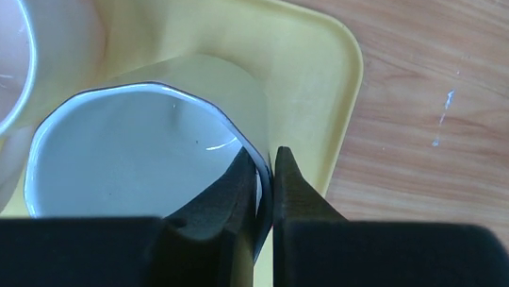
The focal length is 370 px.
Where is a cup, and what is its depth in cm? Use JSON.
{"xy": [137, 145], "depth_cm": 17.1}
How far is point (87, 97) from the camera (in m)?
0.11
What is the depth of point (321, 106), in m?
0.24
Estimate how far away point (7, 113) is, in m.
0.20
